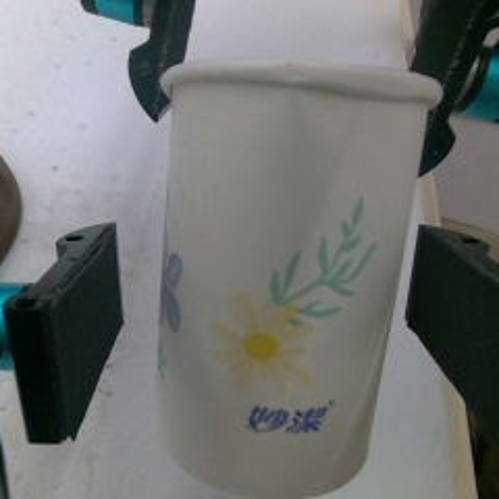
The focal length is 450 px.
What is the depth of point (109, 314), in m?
0.103
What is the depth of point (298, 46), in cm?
30.3
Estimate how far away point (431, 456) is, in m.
0.182
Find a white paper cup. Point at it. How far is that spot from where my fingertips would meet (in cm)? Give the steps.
Where the fingertips would meet: at (263, 279), depth: about 11.4 cm
White paper cup: at (300, 134), depth: about 5.7 cm
Forward = object depth - fingertip depth = 5.7 - 11.4 = -5.7 cm
Right of the fingertips: about 0.0 cm
Down from the fingertips: about -2.2 cm
Total distance = sqrt(forward^2 + right^2 + down^2) = sqrt((-5.7)^2 + 0.0^2 + (-2.2)^2) = 6.1 cm
